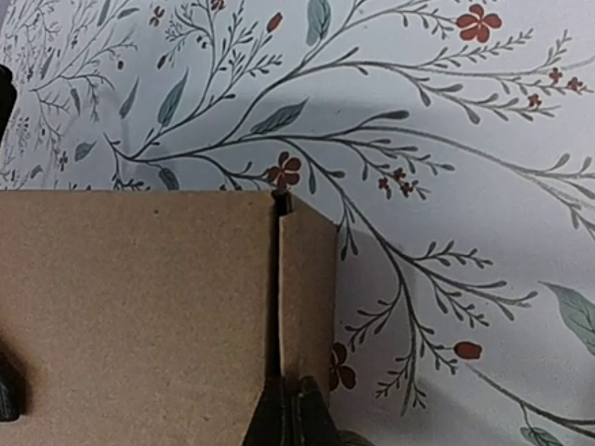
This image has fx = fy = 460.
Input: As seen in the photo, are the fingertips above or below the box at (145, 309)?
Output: below
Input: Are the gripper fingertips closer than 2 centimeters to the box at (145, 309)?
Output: no
